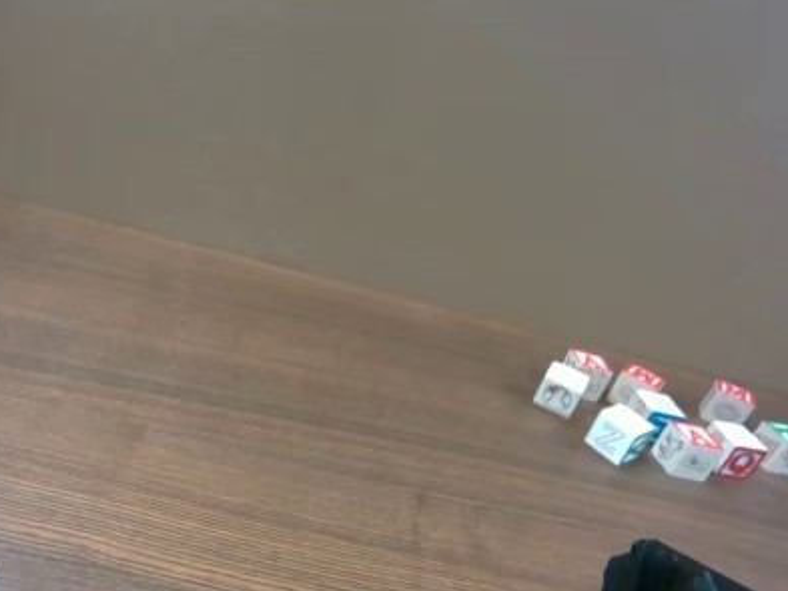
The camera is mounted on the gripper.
To swap the white cube near <618, 435> and the red-lettered cube near <742, 447>, which way should someone at the camera slide the red-lettered cube near <742, 447>, left or right?
left
If a sheet were pulled sideways across the picture so it covered the red-lettered cube near <742, 447> before the white cube near <618, 435>, which side would it come from, right or left?
right
